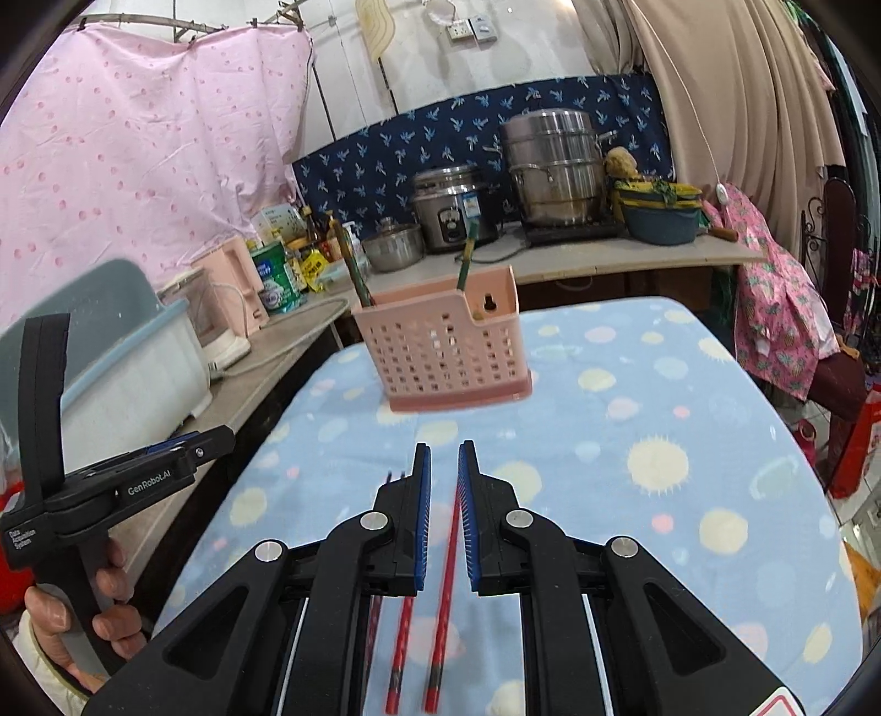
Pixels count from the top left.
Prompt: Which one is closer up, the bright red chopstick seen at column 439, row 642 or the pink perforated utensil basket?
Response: The bright red chopstick.

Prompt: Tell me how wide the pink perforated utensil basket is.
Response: 18.0 centimetres.

